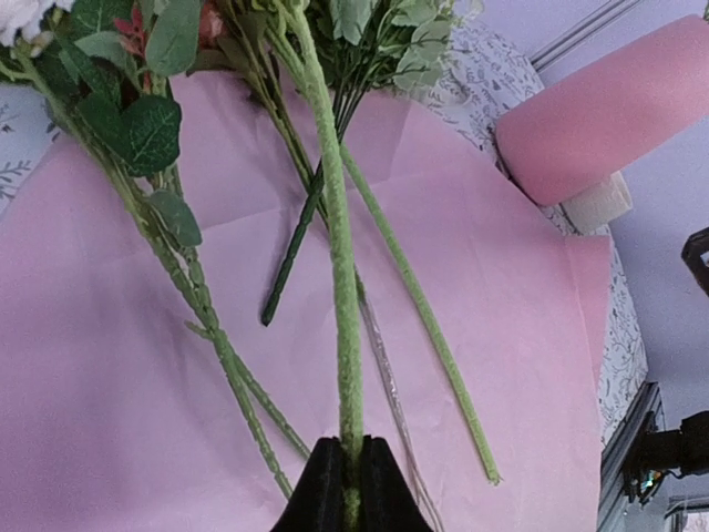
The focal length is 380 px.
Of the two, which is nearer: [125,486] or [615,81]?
[125,486]

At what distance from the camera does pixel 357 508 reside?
7.3cm

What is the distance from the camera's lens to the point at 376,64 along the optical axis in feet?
0.748

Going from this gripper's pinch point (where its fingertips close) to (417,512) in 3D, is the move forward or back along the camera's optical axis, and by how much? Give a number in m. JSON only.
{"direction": "back", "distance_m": 0.034}

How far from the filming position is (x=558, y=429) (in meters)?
0.292

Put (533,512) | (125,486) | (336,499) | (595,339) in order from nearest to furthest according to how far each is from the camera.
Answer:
(336,499) < (125,486) < (533,512) < (595,339)

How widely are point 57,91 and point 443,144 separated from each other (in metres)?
0.286

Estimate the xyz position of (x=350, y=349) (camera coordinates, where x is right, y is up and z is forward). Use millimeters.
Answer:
(0, -23, 95)

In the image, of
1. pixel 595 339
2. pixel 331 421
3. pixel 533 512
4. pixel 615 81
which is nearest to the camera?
pixel 331 421

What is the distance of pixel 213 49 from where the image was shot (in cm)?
19.2

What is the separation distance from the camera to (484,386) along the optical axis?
250 mm

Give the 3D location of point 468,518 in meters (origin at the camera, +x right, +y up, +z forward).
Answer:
(0.079, -0.172, 0.204)

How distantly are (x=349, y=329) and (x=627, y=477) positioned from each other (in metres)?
0.536

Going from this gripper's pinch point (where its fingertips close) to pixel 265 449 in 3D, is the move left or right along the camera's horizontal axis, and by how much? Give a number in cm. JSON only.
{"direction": "left", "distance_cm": 3.8}

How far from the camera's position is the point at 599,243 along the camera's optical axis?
1.247 feet

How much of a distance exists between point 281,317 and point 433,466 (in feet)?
0.428

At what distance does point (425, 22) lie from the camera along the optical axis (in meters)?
0.211

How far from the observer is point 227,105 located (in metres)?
0.207

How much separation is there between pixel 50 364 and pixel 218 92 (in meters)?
0.176

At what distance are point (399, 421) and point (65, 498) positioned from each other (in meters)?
0.174

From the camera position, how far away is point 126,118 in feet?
0.412

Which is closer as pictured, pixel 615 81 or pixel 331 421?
pixel 331 421

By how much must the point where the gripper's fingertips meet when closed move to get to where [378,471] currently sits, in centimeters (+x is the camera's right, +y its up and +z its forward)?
(0.6, 0.6, -2.0)

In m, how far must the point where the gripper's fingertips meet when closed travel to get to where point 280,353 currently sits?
0.091

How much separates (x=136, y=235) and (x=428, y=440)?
0.196 m

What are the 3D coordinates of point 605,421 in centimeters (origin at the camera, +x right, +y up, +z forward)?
(31.2, -19.7, 36.2)

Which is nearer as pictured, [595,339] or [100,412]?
[100,412]
